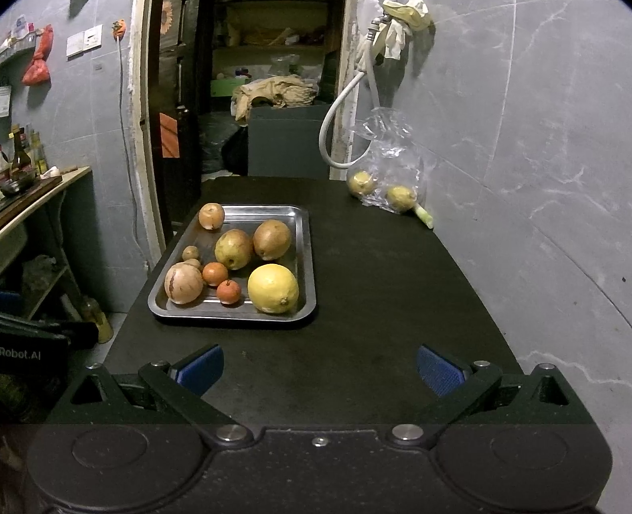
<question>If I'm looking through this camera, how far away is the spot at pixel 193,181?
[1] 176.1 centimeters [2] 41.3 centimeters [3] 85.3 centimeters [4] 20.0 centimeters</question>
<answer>[1] 176.1 centimeters</answer>
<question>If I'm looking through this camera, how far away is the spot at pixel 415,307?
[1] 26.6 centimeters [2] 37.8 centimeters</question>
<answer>[2] 37.8 centimeters</answer>
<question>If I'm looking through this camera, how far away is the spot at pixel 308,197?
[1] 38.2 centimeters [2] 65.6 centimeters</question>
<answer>[2] 65.6 centimeters</answer>
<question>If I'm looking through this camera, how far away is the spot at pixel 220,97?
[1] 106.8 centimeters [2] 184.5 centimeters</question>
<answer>[2] 184.5 centimeters</answer>
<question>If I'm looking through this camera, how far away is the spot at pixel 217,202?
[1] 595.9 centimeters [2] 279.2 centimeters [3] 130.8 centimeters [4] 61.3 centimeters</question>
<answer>[4] 61.3 centimeters</answer>
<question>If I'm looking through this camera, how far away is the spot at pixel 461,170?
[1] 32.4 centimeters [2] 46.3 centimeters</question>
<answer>[2] 46.3 centimeters</answer>
